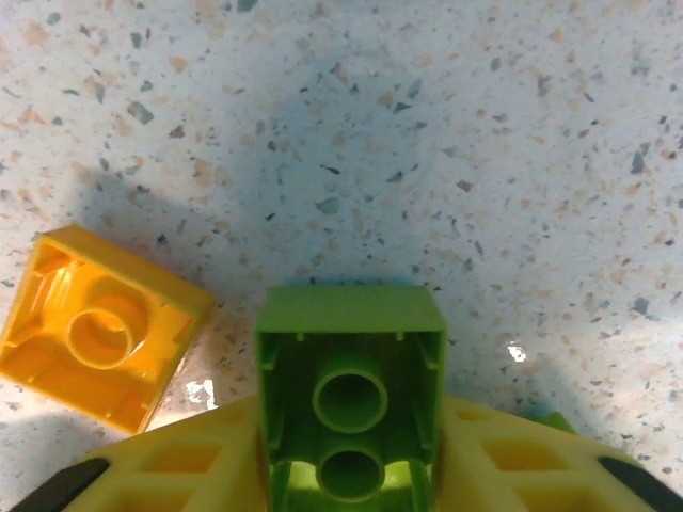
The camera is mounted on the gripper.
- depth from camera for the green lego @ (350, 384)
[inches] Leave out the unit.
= 3.1
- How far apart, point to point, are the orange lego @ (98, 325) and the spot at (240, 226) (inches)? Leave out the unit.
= 1.4
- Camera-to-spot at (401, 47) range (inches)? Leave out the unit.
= 3.0
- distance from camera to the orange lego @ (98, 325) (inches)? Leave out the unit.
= 3.3
